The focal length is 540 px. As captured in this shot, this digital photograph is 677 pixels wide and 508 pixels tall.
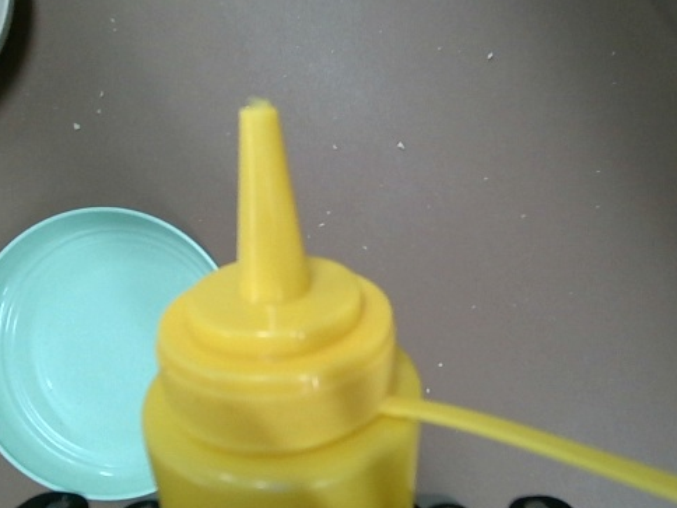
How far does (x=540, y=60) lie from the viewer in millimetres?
377

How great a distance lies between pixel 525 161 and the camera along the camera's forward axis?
375mm

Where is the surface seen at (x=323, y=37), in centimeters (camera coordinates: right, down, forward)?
(-1.0, -15.3, 38.7)

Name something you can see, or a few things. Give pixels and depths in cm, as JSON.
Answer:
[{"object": "bottle", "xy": [273, 423], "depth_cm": 7.8}]

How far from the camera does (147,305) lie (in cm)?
38.3

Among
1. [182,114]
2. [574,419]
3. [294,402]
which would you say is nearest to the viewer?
[294,402]

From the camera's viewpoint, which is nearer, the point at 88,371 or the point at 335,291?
the point at 335,291

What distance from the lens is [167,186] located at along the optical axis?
0.390 m

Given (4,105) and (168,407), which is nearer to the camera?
(168,407)

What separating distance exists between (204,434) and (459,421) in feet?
1.059

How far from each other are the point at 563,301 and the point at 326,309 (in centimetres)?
33.1

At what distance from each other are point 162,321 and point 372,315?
0.107 ft

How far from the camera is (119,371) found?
0.384 m

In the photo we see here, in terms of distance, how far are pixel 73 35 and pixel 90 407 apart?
0.270 m

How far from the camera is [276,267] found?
80 mm

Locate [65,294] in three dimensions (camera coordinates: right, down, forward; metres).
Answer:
(-0.195, 0.029, 0.387)

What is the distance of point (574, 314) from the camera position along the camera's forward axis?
0.370 metres

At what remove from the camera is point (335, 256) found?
0.382 metres
